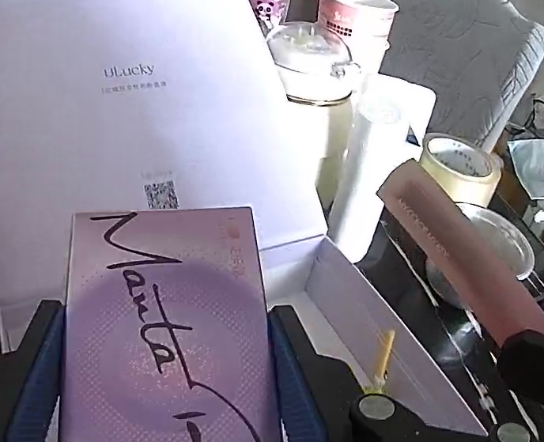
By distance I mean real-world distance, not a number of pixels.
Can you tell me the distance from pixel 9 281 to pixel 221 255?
0.175m

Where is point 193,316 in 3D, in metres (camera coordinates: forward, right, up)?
(0.113, -0.018, -0.023)

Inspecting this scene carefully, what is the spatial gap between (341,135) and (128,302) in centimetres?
29.6

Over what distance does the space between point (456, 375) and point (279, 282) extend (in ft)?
0.501

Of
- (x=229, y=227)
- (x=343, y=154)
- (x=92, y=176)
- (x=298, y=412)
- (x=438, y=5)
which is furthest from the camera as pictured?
(x=438, y=5)

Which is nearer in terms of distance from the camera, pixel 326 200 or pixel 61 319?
pixel 61 319

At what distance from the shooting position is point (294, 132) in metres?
0.342

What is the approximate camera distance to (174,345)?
10.7 cm

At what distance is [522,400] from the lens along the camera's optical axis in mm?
319

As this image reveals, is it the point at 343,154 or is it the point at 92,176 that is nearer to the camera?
the point at 92,176

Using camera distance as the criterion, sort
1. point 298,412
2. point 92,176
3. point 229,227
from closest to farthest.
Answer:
point 298,412 < point 229,227 < point 92,176

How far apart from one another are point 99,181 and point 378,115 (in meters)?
0.200

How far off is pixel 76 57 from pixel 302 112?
169 mm

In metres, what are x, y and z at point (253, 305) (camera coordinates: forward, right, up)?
(0.118, -0.004, -0.021)

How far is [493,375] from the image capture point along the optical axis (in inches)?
13.21

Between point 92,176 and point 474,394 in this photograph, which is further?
point 474,394

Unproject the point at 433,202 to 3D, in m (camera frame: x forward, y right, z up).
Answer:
(0.132, 0.046, 0.004)

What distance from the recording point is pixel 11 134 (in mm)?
255

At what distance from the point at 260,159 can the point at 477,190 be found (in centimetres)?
26.1

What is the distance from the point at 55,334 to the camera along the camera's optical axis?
99mm

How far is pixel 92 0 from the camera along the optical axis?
29.9 cm

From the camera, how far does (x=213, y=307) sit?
11.5 centimetres

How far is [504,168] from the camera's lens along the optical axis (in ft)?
5.776
